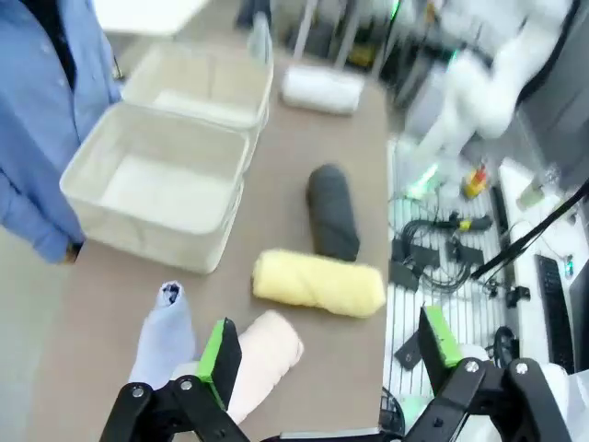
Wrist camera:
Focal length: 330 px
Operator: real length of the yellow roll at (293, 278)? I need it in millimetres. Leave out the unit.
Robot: 229
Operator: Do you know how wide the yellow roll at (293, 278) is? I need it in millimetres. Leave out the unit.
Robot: 84
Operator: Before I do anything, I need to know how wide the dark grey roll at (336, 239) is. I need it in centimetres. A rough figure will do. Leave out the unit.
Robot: 9
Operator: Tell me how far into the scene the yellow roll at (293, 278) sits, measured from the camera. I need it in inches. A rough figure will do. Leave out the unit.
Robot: 21
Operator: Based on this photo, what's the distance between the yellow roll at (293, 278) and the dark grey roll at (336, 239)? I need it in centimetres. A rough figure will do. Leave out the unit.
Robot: 12
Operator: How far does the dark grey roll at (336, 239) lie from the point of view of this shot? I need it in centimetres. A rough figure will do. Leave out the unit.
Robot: 60
